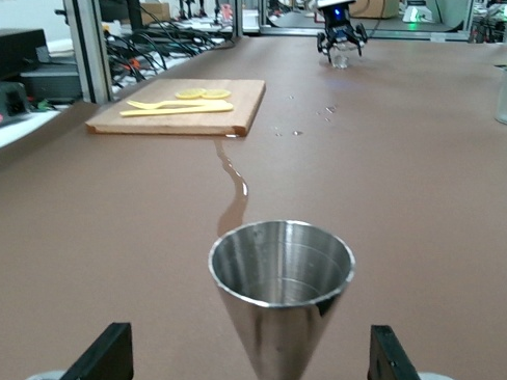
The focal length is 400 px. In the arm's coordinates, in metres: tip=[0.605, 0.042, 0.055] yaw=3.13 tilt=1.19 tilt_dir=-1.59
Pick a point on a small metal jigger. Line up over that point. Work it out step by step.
Small metal jigger: pixel (282, 273)
Going straight down, the gripper lands at: (253, 350)
Error right in the picture: about 0.013 m
Error up in the picture: about 0.019 m
Picture right, in the arm's axes = (cos(yaw), sin(yaw)) = (cos(3.13), sin(3.13)) = (-1.000, 0.012)
Picture up, in the arm's axes = (-sin(yaw), cos(yaw)) = (-0.012, -1.000)
Move = error right * picture right + error up * picture up = 0.013 * (-1.000, 0.012) + 0.019 * (-0.012, -1.000) = (-0.013, -0.019) m
New position = tip + move = (0.605, 0.042) + (-0.013, -0.019) = (0.592, 0.023) m
Length of the move = sqrt((-0.013)^2 + (-0.019)^2) = 0.023 m
Lined up to begin with (within 0.02 m)? 0.023 >= 0.02, so no
